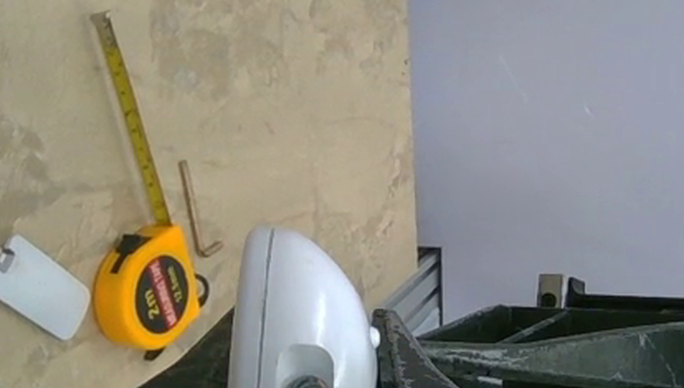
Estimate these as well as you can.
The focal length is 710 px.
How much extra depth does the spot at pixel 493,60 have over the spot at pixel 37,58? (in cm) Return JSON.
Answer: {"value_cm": 43.6}
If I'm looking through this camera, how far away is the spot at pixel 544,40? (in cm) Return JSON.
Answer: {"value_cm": 72.5}
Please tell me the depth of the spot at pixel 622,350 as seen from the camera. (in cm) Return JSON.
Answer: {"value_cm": 18.3}
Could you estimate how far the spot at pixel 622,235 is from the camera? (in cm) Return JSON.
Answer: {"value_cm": 73.0}
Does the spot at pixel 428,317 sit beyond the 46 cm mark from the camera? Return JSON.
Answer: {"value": true}
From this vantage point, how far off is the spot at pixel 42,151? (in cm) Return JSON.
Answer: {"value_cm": 31.9}
